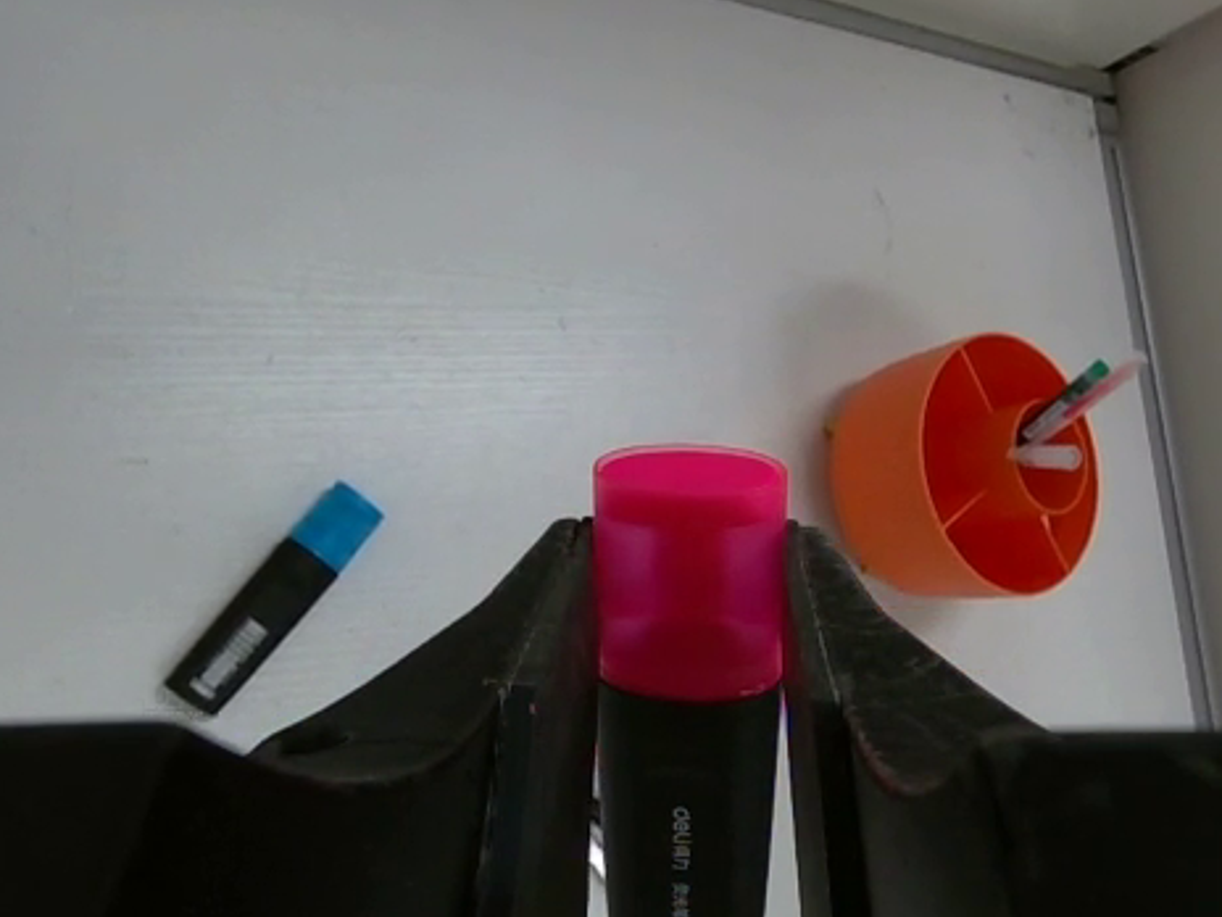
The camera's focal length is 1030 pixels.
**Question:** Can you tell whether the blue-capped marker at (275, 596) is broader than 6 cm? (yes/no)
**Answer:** No

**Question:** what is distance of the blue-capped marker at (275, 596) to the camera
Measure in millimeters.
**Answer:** Around 418 mm.

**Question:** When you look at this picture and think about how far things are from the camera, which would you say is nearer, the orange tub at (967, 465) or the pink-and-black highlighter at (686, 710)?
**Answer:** The pink-and-black highlighter is closer to the camera.

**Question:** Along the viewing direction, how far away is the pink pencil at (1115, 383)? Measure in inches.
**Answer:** Estimated at 21.3 in.

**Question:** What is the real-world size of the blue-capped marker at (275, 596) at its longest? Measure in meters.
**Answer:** About 0.103 m, I think.

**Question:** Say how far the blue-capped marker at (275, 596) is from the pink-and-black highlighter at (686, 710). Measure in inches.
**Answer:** Estimated: 13.2 in.

